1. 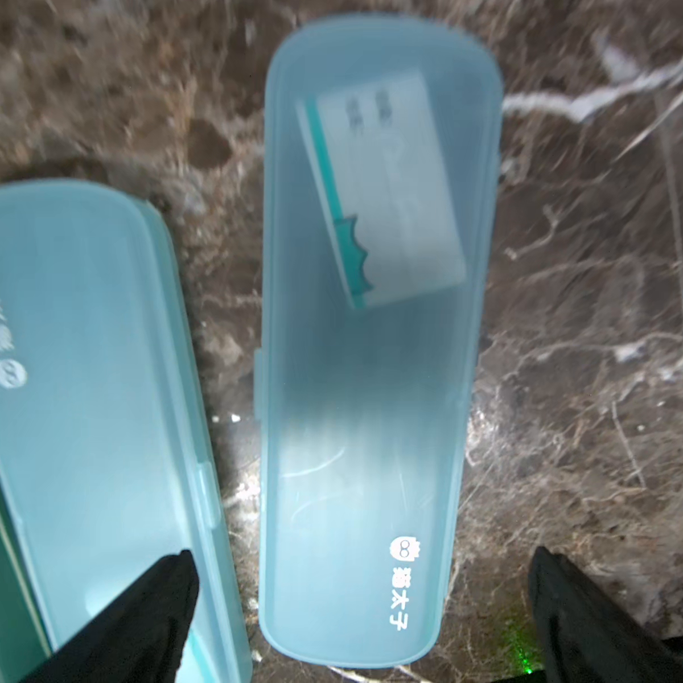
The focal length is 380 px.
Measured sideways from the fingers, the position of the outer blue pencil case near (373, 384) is 5 mm right.
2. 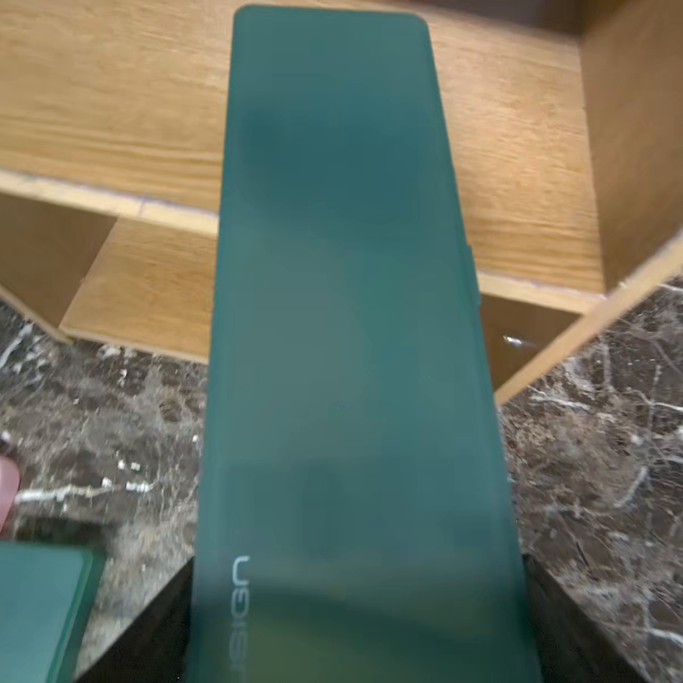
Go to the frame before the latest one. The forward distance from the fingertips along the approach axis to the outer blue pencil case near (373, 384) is 59 mm.
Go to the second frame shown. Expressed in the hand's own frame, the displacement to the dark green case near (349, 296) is 3 mm left, 54 mm up and 34 mm forward.
